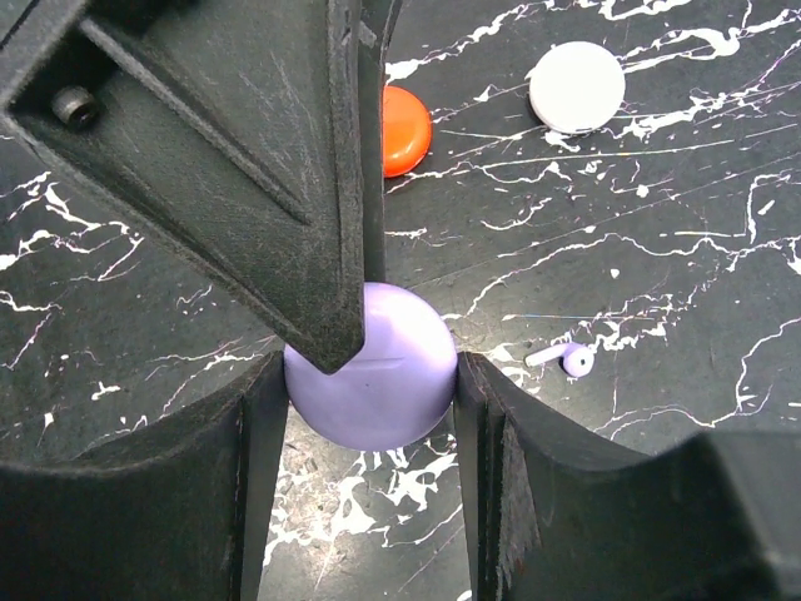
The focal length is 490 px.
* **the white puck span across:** 5.1 cm.
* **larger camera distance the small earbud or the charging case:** The small earbud.
